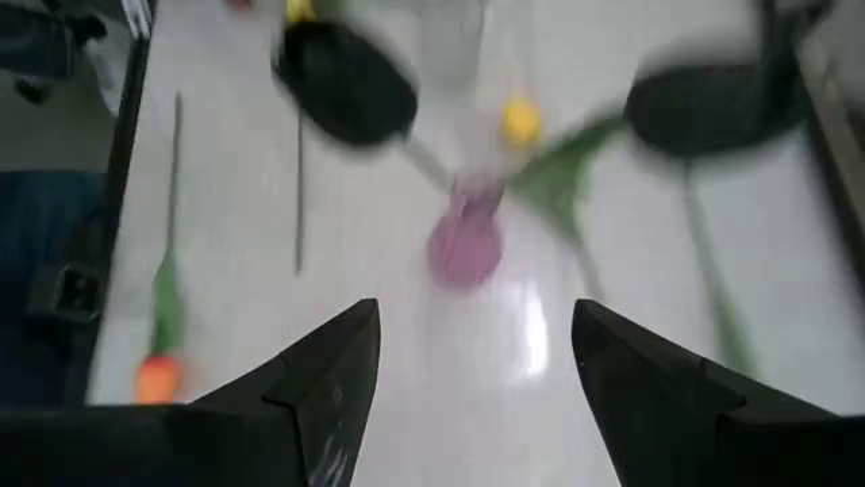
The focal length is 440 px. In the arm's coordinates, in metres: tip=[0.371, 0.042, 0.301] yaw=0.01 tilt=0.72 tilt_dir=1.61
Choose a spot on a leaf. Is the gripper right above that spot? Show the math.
Leaf: pixel (550, 184)
Spot straight below the gripper: (458, 386)
Offset right in the picture: about 0.096 m
Offset up in the picture: about 0.192 m
Picture right, in the arm's axes = (cos(yaw), sin(yaw)) = (cos(0.01), sin(0.01)) = (1.000, 0.010)
Picture up, in the arm's axes = (-sin(yaw), cos(yaw)) = (-0.010, 1.000)
Move = offset right * picture right + offset up * picture up = 0.096 * (1.000, 0.010) + 0.192 * (-0.010, 1.000) = (0.094, 0.193) m
Target = tip + move = (0.371, 0.042) + (0.094, 0.193) = (0.465, 0.235) m
Length of the move = sqrt(0.094^2 + 0.193^2) = 0.215 m
Lined up (within 0.02 m)? 0.215 >= 0.02, so no
